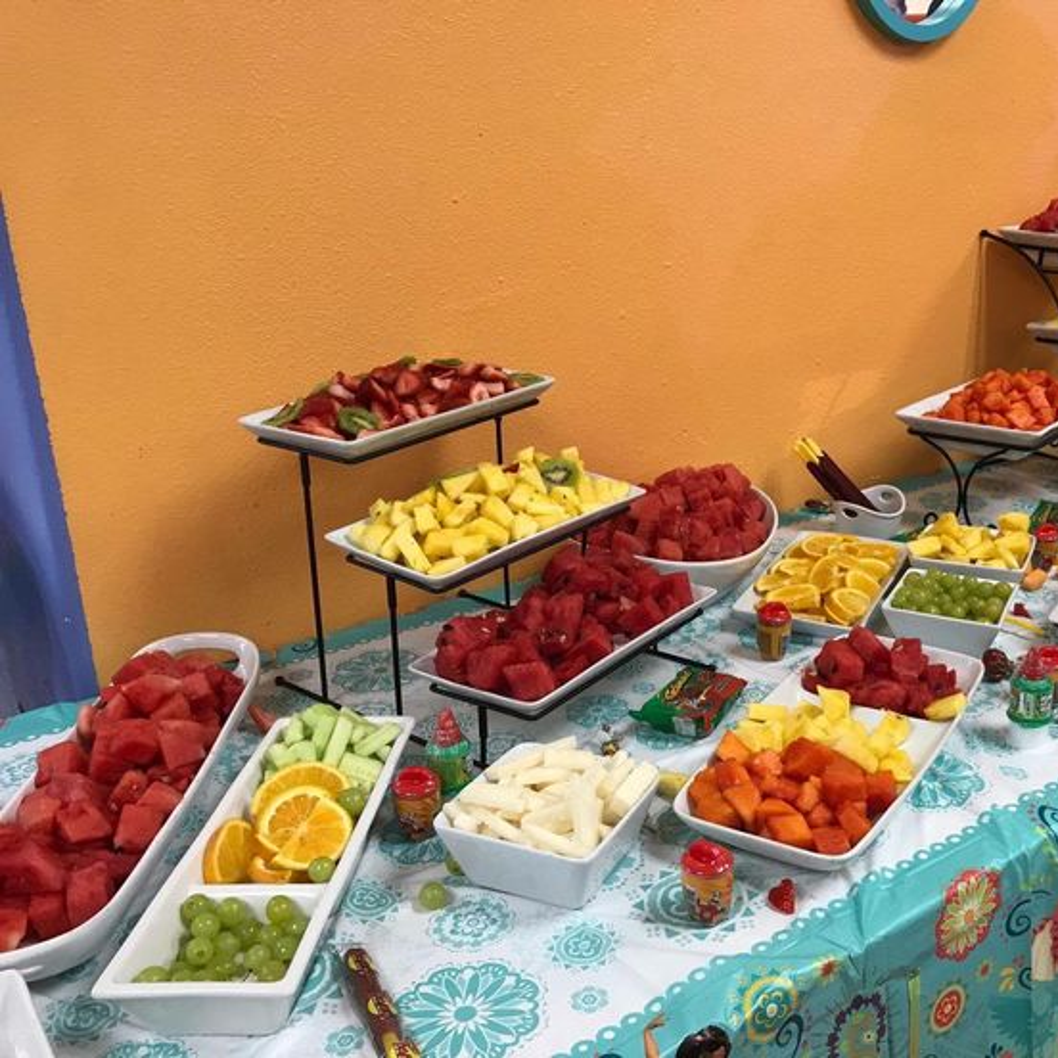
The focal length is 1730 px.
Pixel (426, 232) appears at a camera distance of 210 cm.
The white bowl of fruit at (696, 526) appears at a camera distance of 217 cm.
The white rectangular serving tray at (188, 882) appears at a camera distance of 161 cm.
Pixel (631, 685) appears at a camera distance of 205 cm.
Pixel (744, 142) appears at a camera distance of 239 cm.
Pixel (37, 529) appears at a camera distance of 194 cm.
